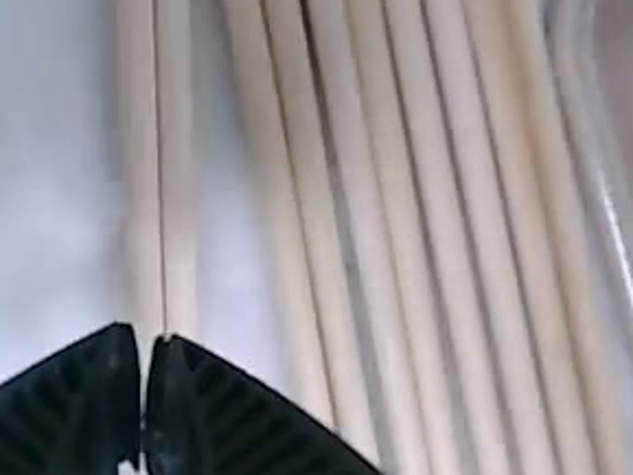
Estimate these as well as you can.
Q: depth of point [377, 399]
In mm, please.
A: approx. 182 mm
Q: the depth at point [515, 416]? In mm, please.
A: approx. 186 mm
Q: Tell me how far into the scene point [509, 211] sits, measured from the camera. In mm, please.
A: approx. 179 mm
